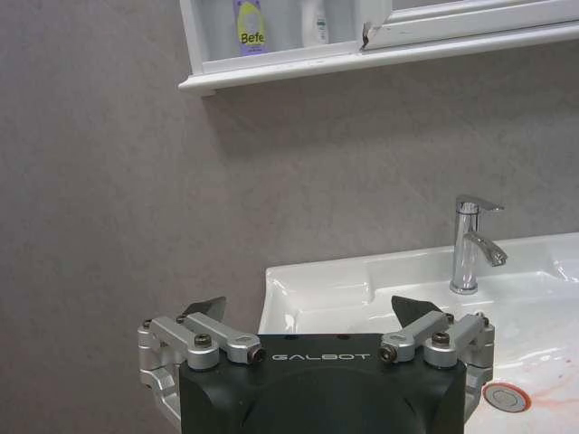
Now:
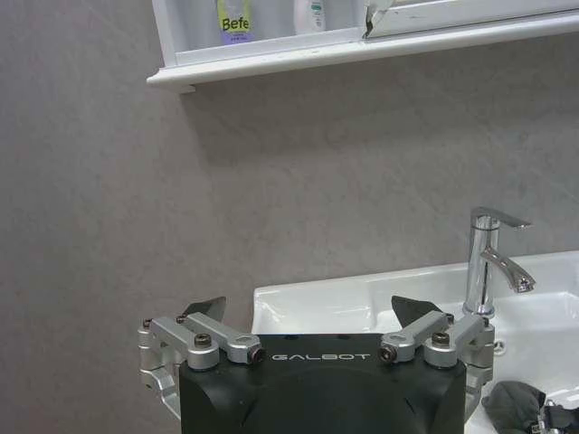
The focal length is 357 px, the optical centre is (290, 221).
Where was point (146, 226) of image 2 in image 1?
[170, 213]
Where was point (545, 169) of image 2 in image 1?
[522, 162]
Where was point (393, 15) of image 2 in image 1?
[386, 31]
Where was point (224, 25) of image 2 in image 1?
[243, 39]
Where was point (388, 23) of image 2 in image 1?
[381, 38]
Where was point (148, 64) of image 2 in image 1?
[175, 71]
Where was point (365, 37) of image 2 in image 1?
[362, 49]
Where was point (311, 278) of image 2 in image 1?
[316, 259]
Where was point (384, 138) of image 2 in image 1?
[380, 135]
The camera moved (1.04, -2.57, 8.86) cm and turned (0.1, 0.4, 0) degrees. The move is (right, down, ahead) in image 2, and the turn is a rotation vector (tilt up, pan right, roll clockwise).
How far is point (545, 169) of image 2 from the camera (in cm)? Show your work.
Match in image 1: (522, 162)
Lens distortion: small
Without the rotation = (522, 162) rotated by (-0.1, -0.4, 0) degrees = (518, 163)
Disparity in x = 518 - 545 = -27 px
Pixels from centre = 518 - 290 = 228 px
Depth = (focal length * move right - pixels from centre * move ahead) / disparity = (357 * 1.04 - 228 * 8.86) / (-27) = (371.28 - 2020.08) / (-27) = -1648.8 / (-27) = 61.1 cm
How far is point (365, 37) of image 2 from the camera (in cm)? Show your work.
Match in image 1: (362, 49)
Lens distortion: small
Without the rotation = (362, 49) rotated by (-0.1, -0.4, 0) degrees = (359, 50)
Disparity in y = 50 - 37 = 13 px
Pixels from centre = 50 - 221 = -171 px
Depth = (focal length * move down - pixels from centre * move ahead) / disparity = (357 * (-2.57) - (-171) * 8.86) / 13 = (-917.49 - (-1515.06)) / 13 = 597.57 / 13 = 46.0 cm
